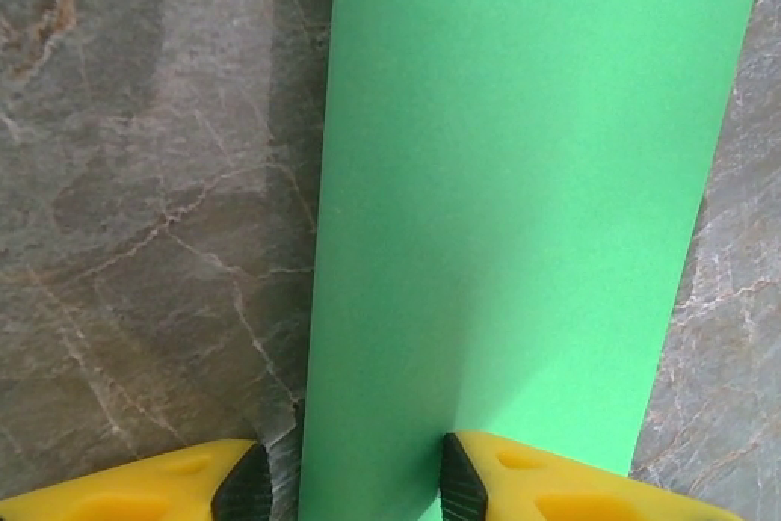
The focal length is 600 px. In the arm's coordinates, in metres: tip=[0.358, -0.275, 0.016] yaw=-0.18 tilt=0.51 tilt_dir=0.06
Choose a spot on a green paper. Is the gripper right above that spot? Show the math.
Green paper: at (540, 24)
Spot straight below the gripper: (347, 456)
Gap right in the picture ≈ 0.031 m
Gap up in the picture ≈ 0.064 m
Picture right, in the arm's axes = (cos(yaw), sin(yaw)) = (cos(-0.18), sin(-0.18)) = (0.984, -0.179)
Picture up, in the arm's axes = (-sin(yaw), cos(yaw)) = (0.179, 0.984)
Move = gap right * picture right + gap up * picture up = 0.031 * (0.984, -0.179) + 0.064 * (0.179, 0.984) = (0.042, 0.057) m
Target = tip + move = (0.358, -0.275) + (0.042, 0.057) = (0.400, -0.218) m
Distance to move = sqrt(0.042^2 + 0.057^2) = 0.071 m
Lined up (within 0.02 m)? 0.071 >= 0.02, so no
